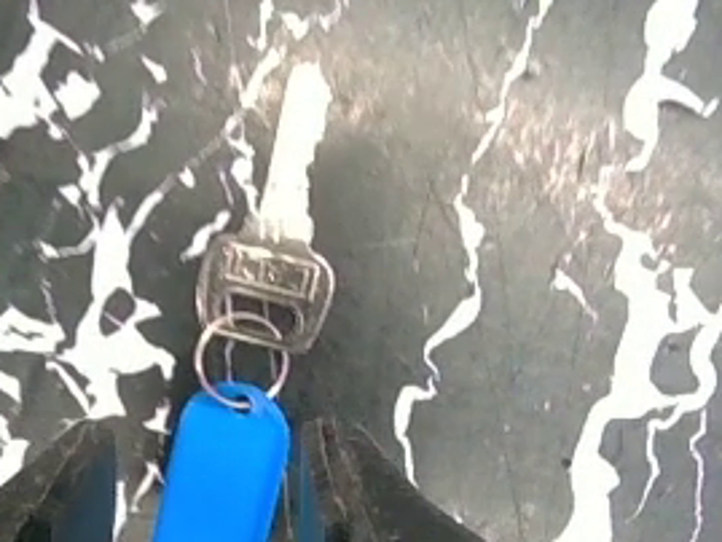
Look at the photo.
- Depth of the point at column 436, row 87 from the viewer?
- 19.8 cm.
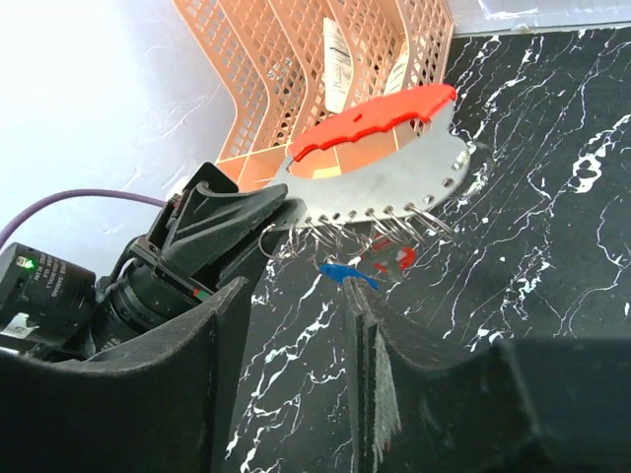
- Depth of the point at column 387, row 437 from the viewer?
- 6.6 cm.
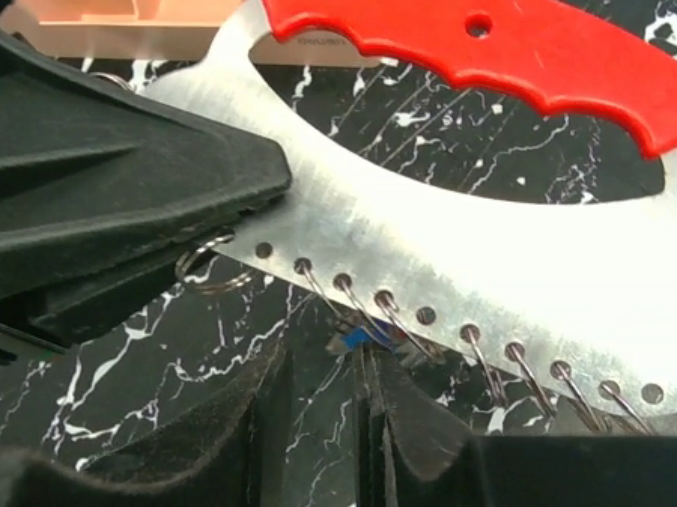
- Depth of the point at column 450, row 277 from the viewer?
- 12.8 cm.
